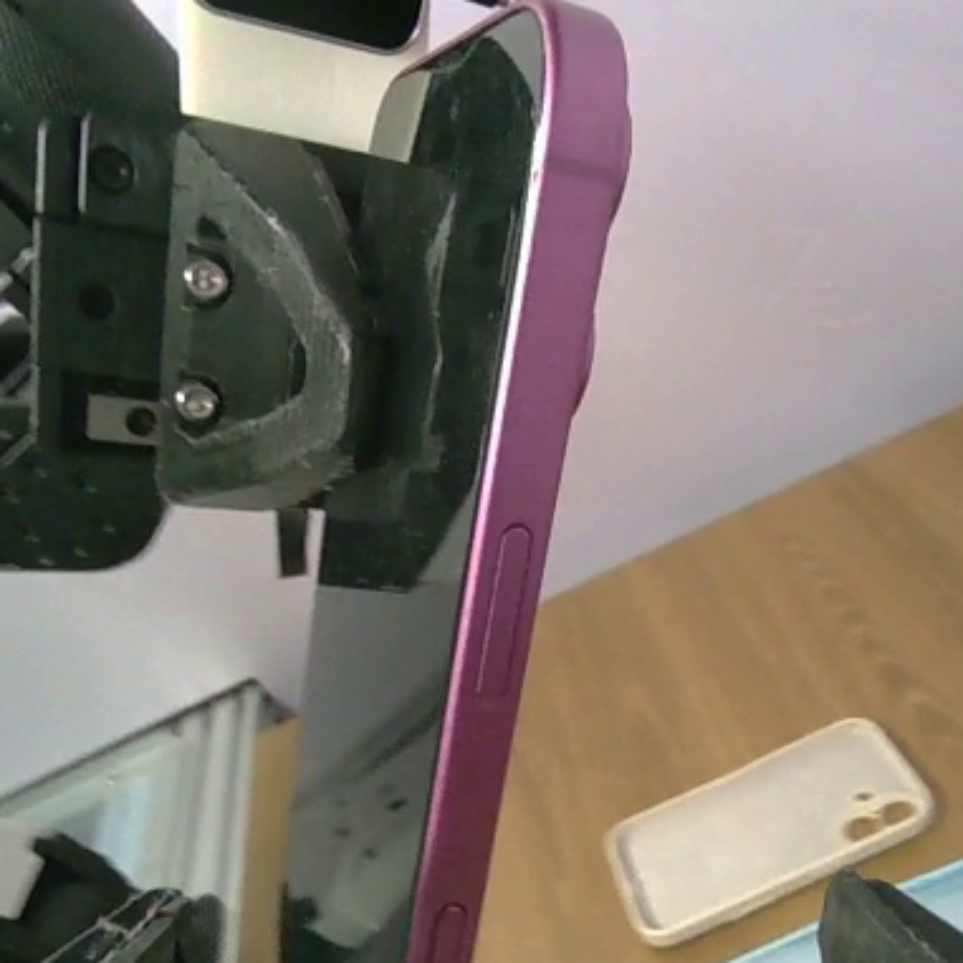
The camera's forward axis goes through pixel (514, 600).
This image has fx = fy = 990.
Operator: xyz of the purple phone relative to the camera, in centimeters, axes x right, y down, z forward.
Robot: (0.0, -4.4, 8.9)
